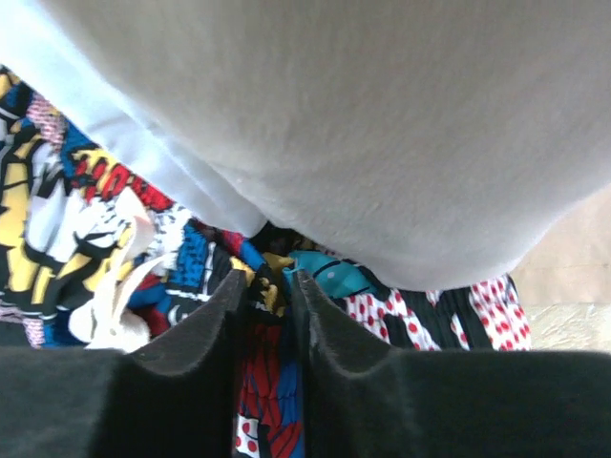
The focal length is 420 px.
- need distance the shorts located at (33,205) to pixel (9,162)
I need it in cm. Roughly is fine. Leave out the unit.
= 4
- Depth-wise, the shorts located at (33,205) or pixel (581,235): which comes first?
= shorts located at (33,205)
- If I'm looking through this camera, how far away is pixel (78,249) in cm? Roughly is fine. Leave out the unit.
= 19
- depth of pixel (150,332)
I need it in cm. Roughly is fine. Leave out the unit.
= 18
